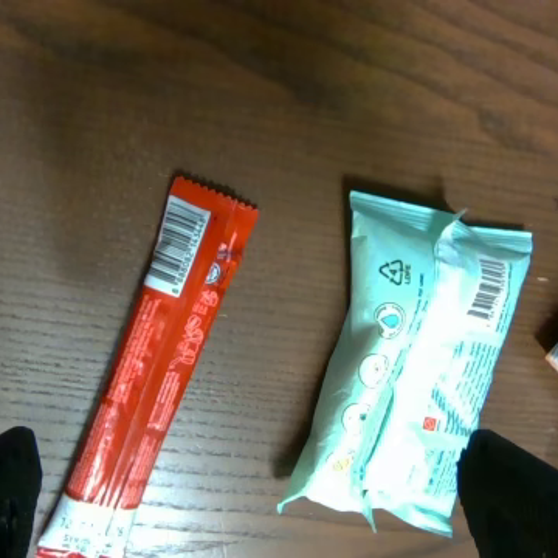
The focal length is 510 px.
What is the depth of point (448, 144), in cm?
20.3
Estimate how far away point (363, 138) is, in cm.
19.5
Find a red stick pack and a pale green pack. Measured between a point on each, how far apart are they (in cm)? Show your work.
Red stick pack: at (208, 222), depth ≈ 18.1 cm
Pale green pack: at (439, 270), depth ≈ 18.4 cm
Difference across the image ≈ 8.6 cm
Depth difference = 18.4 - 18.1 = 0.3 cm
Total distance = √(difference across the image² + depth difference²) = √(8.6² + 0.3²) = 8.6 cm
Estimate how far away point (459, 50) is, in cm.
19.7
